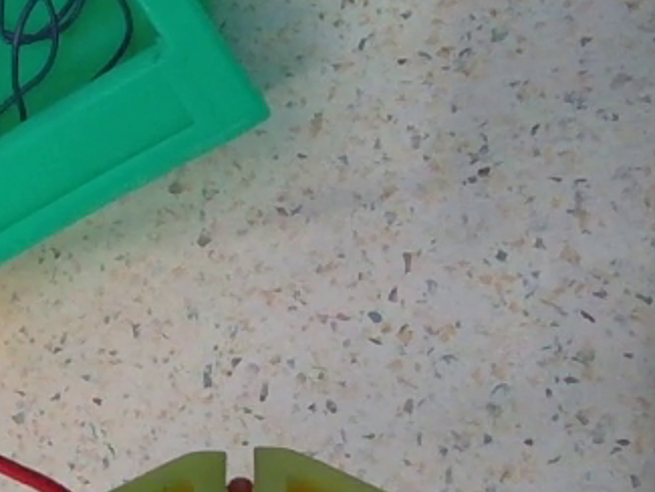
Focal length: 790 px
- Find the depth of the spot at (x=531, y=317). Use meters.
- 0.186 m
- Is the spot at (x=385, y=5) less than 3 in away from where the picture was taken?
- no
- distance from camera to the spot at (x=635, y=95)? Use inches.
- 7.2 in
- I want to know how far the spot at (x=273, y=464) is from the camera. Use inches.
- 3.4 in
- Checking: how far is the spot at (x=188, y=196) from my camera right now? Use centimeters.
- 21.5 cm
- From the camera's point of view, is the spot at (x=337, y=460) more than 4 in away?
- yes
